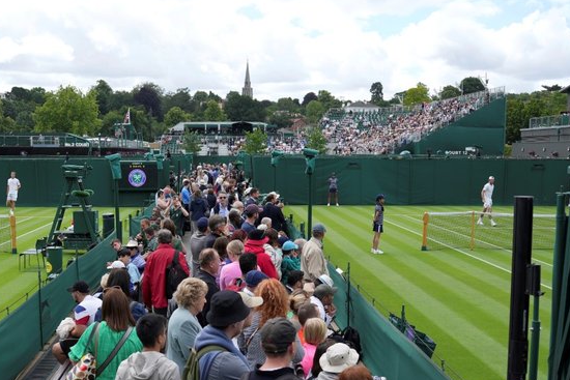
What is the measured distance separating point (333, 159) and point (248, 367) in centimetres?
4168

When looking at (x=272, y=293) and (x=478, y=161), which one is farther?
(x=478, y=161)

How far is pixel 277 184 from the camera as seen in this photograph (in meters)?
48.3

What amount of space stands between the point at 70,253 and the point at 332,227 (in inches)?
547

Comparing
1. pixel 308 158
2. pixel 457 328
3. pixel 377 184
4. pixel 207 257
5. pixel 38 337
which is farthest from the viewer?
pixel 377 184

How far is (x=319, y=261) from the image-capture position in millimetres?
12670

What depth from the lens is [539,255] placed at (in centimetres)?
2572

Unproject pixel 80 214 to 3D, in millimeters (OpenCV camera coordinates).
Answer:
(-6490, 780, 24279)

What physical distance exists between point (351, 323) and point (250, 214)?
3.90 metres

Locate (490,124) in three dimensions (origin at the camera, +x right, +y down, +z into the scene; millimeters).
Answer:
(20127, -6329, 79614)

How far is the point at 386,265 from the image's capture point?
927 inches

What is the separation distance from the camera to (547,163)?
49.0 m

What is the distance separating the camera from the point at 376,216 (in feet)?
82.9

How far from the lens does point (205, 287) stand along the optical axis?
23.8ft

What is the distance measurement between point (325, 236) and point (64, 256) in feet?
36.3

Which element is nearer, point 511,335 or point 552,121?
point 511,335

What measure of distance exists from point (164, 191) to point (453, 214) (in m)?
16.1

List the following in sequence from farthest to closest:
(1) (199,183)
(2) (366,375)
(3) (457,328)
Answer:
(1) (199,183) → (3) (457,328) → (2) (366,375)

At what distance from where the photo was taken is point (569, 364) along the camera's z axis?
508cm

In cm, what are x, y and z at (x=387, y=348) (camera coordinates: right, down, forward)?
(131, 205, 1013)

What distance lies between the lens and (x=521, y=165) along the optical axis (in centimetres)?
4885

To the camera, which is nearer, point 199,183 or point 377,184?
point 199,183

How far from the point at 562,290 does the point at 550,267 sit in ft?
62.7
